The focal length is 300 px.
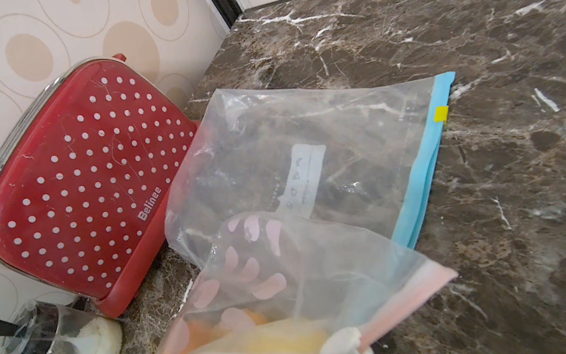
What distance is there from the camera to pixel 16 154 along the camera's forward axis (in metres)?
0.262

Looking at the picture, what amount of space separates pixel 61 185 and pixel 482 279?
1.229ft

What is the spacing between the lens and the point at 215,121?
38.6 centimetres

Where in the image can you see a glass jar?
[61, 342]

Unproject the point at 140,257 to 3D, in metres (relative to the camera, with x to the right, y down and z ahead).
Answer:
(-0.179, 0.094, 0.350)

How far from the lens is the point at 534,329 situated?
0.202 metres

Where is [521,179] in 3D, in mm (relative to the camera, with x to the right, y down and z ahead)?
(170, 4, 250)

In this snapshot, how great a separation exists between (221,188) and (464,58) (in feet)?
0.891

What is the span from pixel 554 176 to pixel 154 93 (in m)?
0.377

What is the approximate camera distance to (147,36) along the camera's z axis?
53.6 centimetres

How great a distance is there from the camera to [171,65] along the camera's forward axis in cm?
58.0

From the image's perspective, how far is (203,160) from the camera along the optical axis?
369 mm

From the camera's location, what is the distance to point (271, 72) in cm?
46.9

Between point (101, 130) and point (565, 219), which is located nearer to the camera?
point (565, 219)

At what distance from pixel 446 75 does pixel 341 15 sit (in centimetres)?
19.6

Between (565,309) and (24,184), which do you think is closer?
(565,309)

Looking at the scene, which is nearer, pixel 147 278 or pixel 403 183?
pixel 403 183

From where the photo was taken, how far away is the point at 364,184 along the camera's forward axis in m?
0.299
